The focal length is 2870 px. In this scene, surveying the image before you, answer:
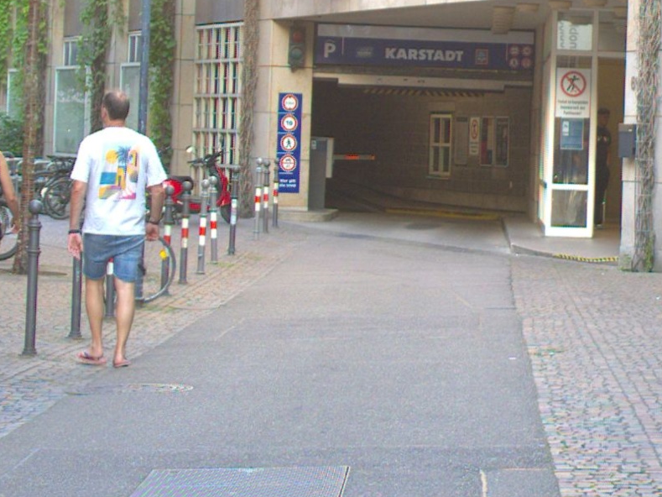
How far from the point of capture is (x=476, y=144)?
52.6 meters

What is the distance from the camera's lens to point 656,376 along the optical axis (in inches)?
705

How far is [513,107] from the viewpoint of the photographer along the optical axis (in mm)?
51043

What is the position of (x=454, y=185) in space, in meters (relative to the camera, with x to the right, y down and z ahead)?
(2.31, -1.16, 53.91)

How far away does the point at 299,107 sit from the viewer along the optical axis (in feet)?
152

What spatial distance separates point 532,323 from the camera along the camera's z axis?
22.8 m

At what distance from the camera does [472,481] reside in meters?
12.6

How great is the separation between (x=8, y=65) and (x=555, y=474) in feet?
179

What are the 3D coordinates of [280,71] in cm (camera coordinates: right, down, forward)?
(-83, -288, 4707)

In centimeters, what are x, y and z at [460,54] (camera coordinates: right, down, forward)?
(210, -313, 4661)

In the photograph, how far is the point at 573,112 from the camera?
4274 cm

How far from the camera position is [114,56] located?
56.9m

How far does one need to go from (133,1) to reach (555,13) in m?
16.7

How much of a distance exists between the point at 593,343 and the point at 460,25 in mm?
26135

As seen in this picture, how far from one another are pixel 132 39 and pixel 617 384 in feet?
131

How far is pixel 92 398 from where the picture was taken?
1664 centimetres
